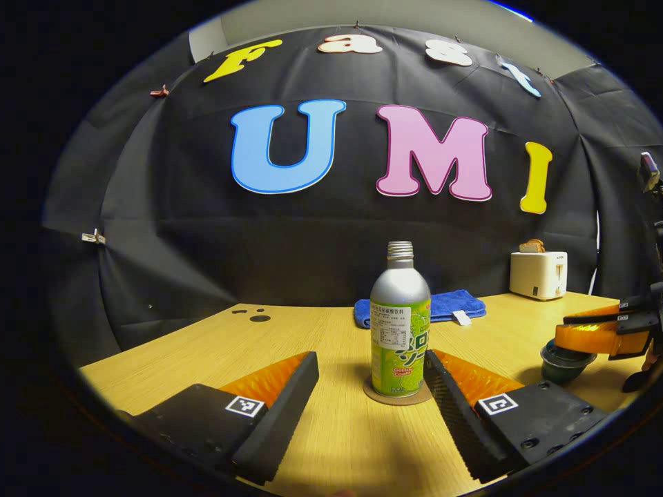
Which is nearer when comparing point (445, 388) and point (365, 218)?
point (445, 388)

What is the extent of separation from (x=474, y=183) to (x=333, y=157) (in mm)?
392

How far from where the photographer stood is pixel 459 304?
1.568ft

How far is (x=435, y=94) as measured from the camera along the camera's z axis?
455 mm

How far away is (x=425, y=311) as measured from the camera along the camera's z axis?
184 millimetres

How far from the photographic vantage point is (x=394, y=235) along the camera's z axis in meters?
0.545

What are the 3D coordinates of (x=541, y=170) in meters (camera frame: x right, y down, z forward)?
(0.705, -0.321, 0.453)

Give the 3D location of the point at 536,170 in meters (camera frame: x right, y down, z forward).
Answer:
(0.676, -0.318, 0.457)

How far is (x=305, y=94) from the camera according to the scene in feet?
1.559

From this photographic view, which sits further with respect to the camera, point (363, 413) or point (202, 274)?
point (202, 274)

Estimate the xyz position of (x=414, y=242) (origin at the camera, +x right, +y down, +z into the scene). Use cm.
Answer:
(21.6, -1.8, 54.6)

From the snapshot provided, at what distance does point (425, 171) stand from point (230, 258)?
1.933ft

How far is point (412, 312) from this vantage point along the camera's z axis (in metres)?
0.179

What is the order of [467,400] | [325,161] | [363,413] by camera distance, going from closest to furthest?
[467,400]
[363,413]
[325,161]

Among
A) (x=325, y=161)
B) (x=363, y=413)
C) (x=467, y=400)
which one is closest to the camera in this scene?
(x=467, y=400)

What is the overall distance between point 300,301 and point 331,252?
7.17 inches

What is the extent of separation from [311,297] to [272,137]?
19.68 inches

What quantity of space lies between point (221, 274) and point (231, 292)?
0.066 metres

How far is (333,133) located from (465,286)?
619 millimetres

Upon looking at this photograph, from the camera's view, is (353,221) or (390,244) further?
(353,221)

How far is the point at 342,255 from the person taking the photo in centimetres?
56.1

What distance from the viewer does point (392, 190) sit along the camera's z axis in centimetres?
51.2

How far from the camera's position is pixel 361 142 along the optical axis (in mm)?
493
